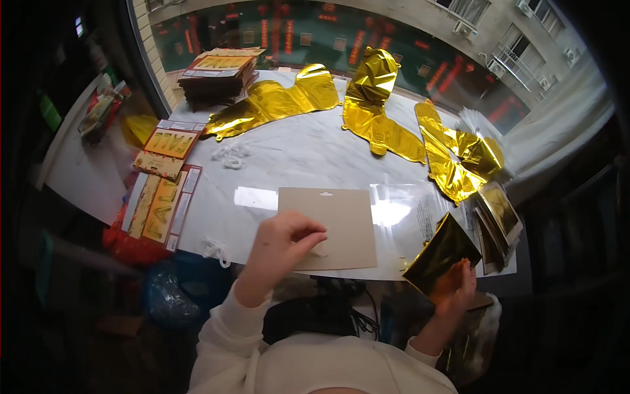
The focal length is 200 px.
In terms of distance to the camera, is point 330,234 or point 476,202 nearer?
point 330,234

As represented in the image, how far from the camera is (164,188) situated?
0.358 meters

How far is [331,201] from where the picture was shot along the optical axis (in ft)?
1.361

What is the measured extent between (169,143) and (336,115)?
1.494 feet

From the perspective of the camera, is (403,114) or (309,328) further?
(403,114)

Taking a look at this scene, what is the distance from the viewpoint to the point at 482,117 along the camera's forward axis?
53.2cm

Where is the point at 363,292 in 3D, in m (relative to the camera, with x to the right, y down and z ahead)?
(0.112, 0.224, 0.510)

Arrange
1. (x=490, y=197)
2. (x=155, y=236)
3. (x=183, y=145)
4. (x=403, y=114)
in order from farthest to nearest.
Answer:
1. (x=403, y=114)
2. (x=490, y=197)
3. (x=183, y=145)
4. (x=155, y=236)

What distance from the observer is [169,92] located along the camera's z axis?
31.29 inches

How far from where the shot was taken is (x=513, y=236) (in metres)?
0.389

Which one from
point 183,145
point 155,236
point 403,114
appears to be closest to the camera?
point 155,236

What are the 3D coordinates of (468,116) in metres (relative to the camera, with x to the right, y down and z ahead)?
(0.520, -0.329, 0.523)

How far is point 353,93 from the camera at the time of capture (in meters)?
0.530

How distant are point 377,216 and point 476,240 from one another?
1.066 ft

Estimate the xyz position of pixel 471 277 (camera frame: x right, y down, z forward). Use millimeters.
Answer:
(277, 125, 284)

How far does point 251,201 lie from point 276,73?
45.8 cm

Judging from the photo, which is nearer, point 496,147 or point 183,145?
point 183,145

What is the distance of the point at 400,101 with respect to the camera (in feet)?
1.921

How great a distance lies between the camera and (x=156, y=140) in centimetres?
39.3

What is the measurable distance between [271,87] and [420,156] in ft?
1.582

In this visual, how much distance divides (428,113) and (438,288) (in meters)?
0.579

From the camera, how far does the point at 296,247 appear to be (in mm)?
268

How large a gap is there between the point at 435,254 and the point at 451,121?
588 millimetres
